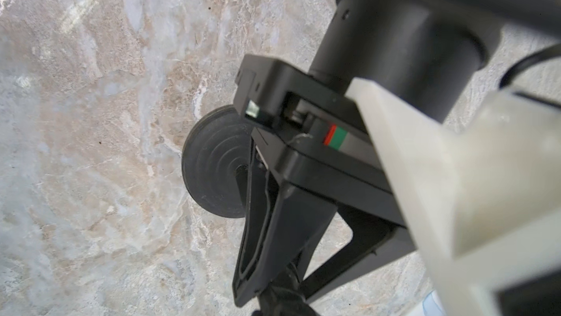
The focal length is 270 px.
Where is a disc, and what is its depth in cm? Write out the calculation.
Position in the image: (217, 144)
Endpoints: (210, 212), (220, 107)
Size in the image = sqrt((220 - 210)**2 + (212 - 107)**2) = 105 px
Actual size ~ 10.4 cm
Depth = focal length * actual size / size in the image = 270 * 10.4 / 105 = 26.7 cm
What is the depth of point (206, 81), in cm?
24.0
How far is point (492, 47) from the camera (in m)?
0.093
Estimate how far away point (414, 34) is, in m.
0.088
